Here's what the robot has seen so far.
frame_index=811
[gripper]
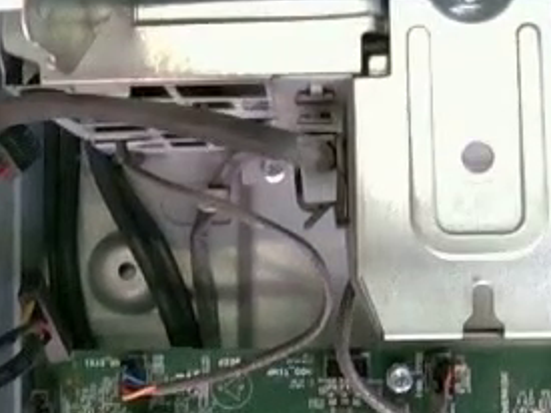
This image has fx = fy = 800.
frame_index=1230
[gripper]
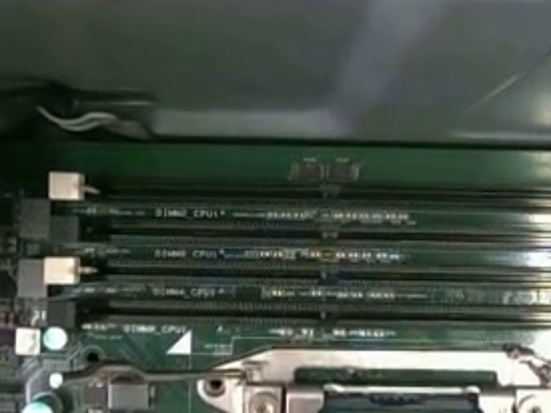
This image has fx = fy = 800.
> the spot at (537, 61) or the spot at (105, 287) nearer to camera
Pretty sure it's the spot at (537, 61).
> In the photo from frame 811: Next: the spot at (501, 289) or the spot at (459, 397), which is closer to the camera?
The spot at (501, 289), I think.
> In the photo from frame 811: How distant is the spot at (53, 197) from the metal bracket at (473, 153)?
Straight line: 14.6 centimeters.
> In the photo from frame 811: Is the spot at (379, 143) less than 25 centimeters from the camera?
yep
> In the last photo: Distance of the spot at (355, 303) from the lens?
It's roughly 20.6 centimeters from the lens.
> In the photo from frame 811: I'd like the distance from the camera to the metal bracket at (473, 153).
Maybe 15.8 centimeters.
